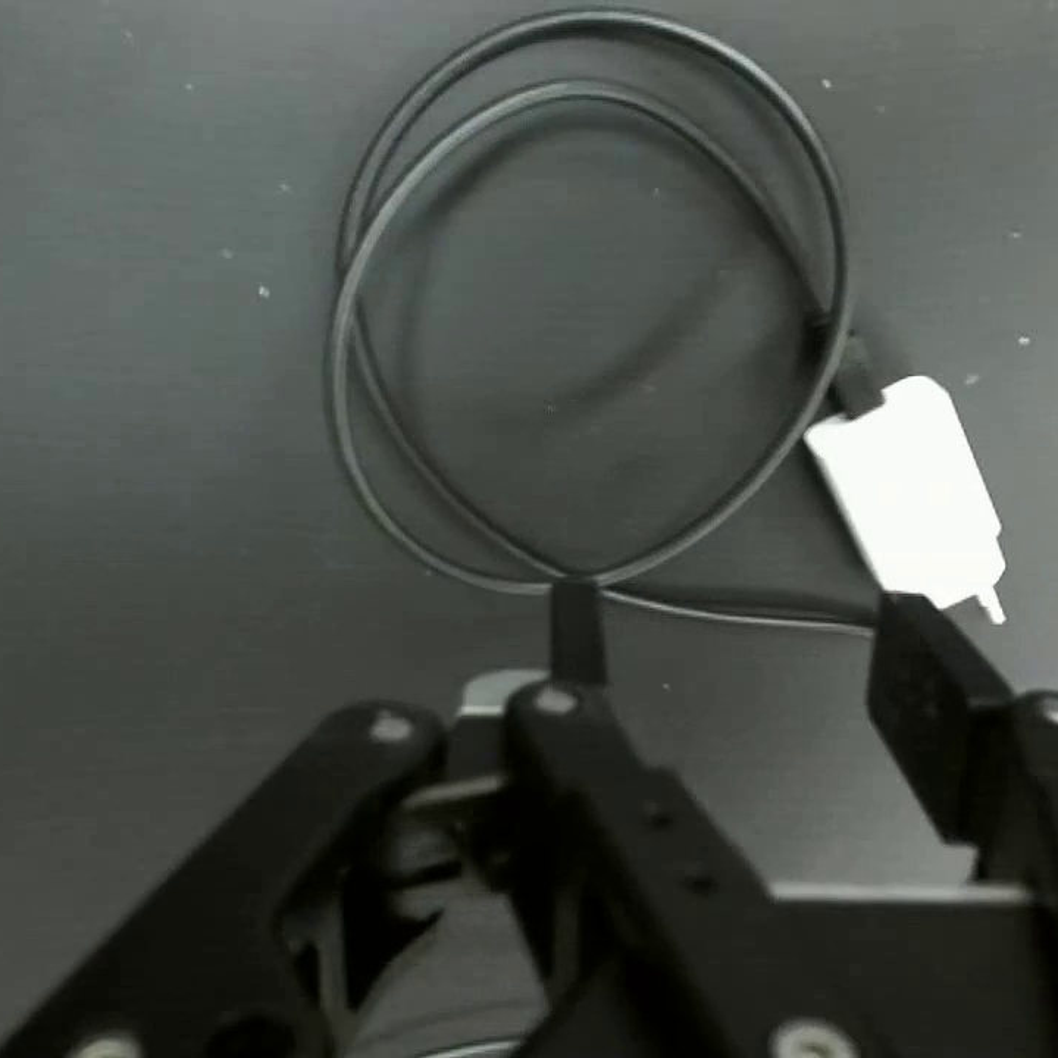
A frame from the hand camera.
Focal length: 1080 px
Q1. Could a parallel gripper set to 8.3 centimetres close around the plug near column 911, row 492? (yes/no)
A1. Yes.

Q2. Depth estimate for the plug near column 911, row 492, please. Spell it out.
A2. Thirty-two centimetres.

